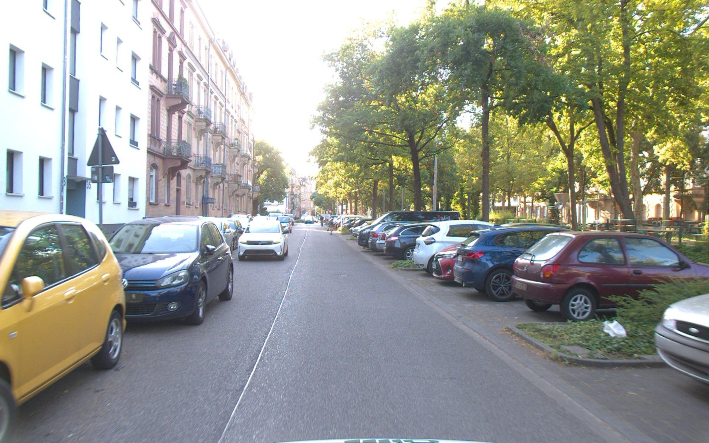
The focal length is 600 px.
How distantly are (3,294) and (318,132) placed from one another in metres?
30.5

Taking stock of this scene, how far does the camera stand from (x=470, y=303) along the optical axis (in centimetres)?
1152

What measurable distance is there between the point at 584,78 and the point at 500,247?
1069 cm

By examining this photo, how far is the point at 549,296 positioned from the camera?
364 inches

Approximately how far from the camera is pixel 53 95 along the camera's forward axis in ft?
67.8

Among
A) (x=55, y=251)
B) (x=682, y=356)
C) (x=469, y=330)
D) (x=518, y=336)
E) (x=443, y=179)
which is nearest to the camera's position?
(x=682, y=356)

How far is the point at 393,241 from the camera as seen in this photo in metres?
22.0

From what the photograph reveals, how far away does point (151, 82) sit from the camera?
33.3 meters

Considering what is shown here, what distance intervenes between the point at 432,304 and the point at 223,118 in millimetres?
52371

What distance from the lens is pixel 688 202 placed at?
7245cm

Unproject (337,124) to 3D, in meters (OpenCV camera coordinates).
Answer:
(-1.30, -5.04, 33.96)

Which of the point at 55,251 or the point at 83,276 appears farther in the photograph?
the point at 55,251

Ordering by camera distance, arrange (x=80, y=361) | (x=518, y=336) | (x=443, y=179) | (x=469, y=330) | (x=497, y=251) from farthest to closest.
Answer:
1. (x=443, y=179)
2. (x=497, y=251)
3. (x=469, y=330)
4. (x=518, y=336)
5. (x=80, y=361)

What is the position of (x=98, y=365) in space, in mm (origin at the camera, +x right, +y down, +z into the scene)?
(-2589, 1387, 5883)

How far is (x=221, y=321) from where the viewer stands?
8821 millimetres

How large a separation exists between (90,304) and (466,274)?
8.24 meters

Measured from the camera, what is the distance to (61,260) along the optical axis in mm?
5081

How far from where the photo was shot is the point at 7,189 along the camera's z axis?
57.8ft

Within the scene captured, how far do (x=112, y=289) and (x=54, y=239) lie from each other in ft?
3.42

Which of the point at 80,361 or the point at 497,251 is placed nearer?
the point at 80,361

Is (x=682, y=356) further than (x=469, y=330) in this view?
No

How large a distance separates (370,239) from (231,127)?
43.2m

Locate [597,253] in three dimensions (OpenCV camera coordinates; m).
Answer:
(3.50, 0.50, 8.81)
